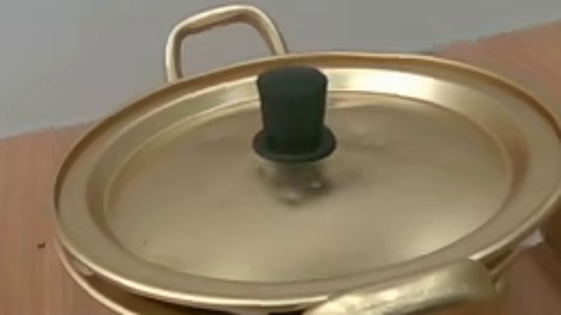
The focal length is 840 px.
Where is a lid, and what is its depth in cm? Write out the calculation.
Location: (285, 182)
Edge pixels: (63, 238), (552, 112)
Span in the image = √((552 - 63)² + (238 - 112)²) = 505 px
Real span ≈ 16.3 cm
Distance = focal length × real span / span in the image = 840 × 16.3 / 505 = 27.1 cm
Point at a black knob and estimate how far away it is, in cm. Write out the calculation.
Location: (294, 134)
Edge pixels: (294, 67), (294, 162)
Span in the image = 162 - 67 = 95 px
Real span ≈ 3.1 cm
Distance = focal length × real span / span in the image = 840 × 3.1 / 95 = 27.4 cm
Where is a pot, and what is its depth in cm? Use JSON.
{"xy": [318, 214], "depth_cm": 25.2}
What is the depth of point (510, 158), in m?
0.264
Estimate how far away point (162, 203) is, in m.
0.274
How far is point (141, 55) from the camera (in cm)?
47.7
